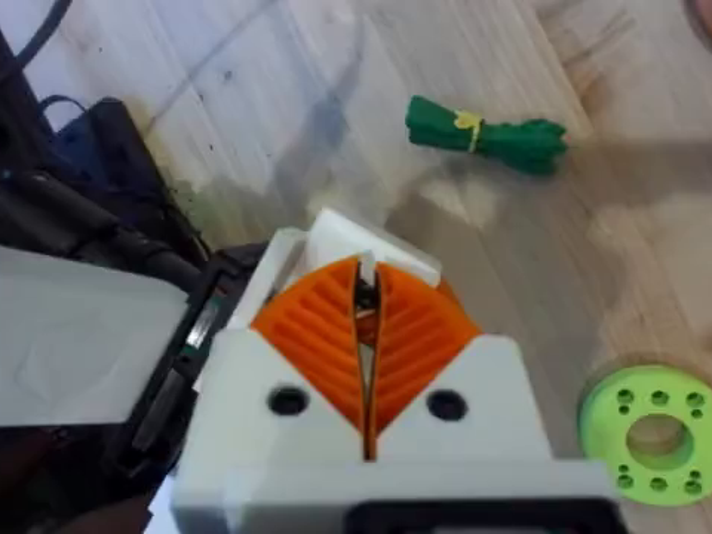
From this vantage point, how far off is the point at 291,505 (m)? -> Somewhere near 0.090 m.
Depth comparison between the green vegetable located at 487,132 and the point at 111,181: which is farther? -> The point at 111,181.
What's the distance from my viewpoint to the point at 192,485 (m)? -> Its depth is about 0.096 m.
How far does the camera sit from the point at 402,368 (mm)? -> Looks like 126 mm.
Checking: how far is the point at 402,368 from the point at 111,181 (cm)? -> Looks like 35.9 cm.
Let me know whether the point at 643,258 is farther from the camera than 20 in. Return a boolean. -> false
